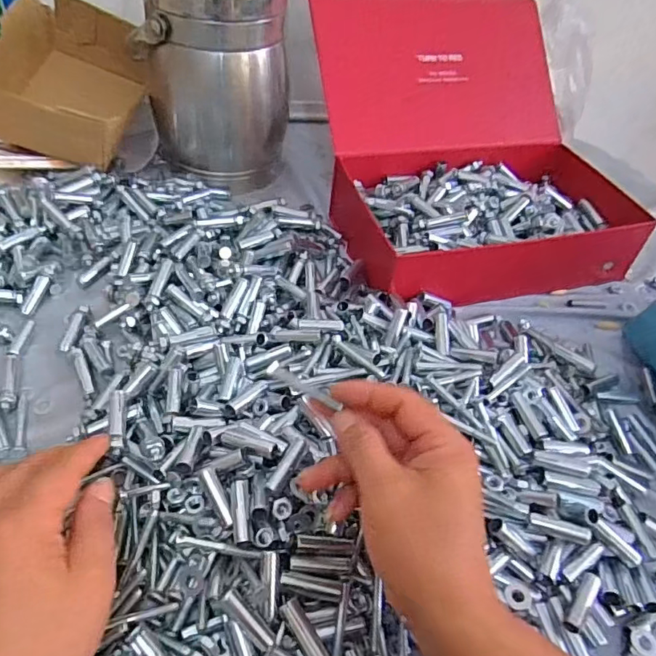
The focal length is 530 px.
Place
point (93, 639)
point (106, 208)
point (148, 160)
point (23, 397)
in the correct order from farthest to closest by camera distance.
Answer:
point (148, 160) > point (106, 208) > point (23, 397) > point (93, 639)

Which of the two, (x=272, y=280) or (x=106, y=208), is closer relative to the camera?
(x=272, y=280)

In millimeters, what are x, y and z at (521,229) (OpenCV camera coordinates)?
(204, -104, 563)

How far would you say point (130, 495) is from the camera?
0.35 metres

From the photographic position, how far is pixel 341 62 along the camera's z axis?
0.60 metres

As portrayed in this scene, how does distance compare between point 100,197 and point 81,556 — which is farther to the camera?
point 100,197

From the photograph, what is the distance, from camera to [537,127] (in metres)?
0.65

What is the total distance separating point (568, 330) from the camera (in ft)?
1.76

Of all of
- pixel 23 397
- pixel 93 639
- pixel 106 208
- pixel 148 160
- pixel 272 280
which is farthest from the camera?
pixel 148 160

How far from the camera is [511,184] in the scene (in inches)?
24.52

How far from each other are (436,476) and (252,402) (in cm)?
17.5

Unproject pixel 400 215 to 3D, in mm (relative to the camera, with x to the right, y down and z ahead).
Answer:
(76, -117, 554)

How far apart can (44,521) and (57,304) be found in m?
0.29

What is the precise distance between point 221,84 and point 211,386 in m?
0.36

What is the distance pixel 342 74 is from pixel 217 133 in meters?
0.16

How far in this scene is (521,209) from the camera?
57.2 centimetres

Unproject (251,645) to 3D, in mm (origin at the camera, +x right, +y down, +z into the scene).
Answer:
(-44, 181, 295)

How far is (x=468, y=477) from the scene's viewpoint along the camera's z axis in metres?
0.28

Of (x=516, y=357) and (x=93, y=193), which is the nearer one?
(x=516, y=357)

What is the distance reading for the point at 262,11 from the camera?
1.805 feet

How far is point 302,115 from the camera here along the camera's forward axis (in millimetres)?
802

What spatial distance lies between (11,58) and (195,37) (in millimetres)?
219

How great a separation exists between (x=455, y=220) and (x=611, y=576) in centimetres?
33.5
